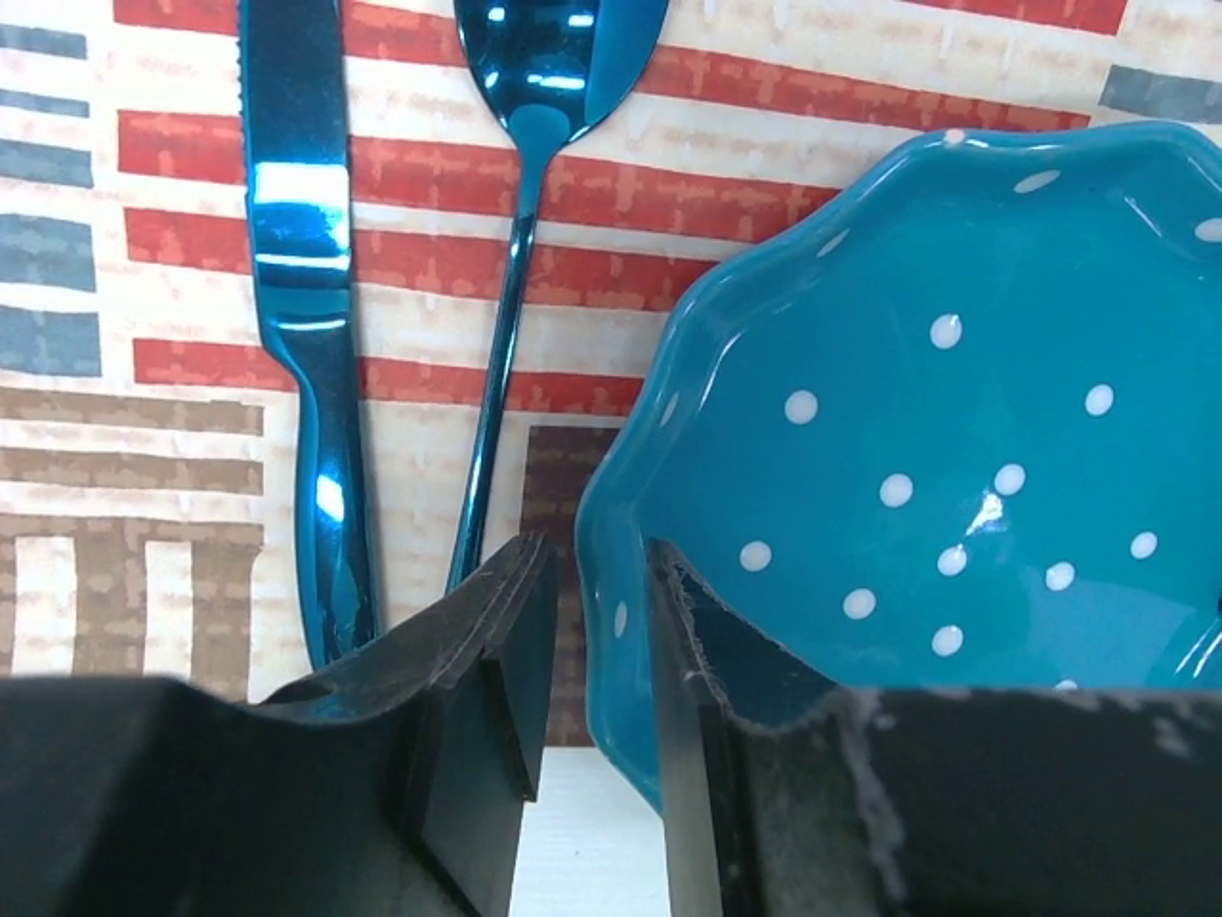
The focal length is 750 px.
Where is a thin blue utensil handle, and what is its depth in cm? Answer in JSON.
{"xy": [337, 587], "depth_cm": 17.1}
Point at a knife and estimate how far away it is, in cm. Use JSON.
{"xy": [291, 46], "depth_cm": 14.0}
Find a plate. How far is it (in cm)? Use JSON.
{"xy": [923, 430], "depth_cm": 17.5}
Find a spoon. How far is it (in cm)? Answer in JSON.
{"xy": [554, 65], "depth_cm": 13.9}
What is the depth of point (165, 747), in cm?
3.3
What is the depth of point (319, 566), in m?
0.169
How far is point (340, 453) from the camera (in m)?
0.162
